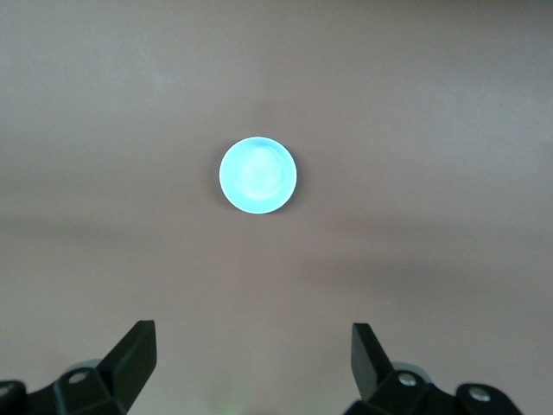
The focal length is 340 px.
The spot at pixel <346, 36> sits 51 cm from the camera.
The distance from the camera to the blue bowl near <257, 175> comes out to 56 cm.
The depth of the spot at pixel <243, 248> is 59 cm.
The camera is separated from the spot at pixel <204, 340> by 63 cm.
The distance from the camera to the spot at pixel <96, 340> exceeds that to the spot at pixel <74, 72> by 10 cm.
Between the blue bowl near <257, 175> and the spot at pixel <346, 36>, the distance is 26 cm.
